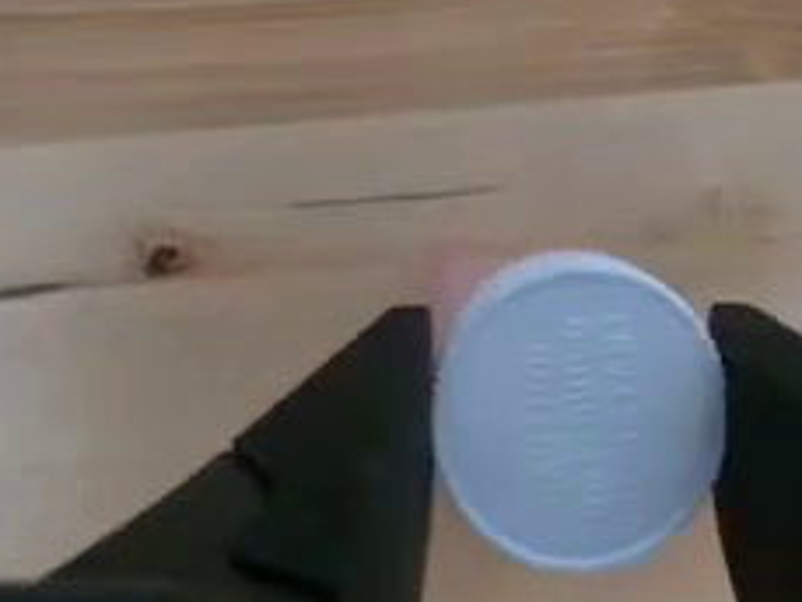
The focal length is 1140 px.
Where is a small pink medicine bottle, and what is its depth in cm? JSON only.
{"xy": [569, 421], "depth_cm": 9.6}
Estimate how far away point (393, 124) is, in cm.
15.7
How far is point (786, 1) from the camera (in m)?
0.160
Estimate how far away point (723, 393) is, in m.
0.094
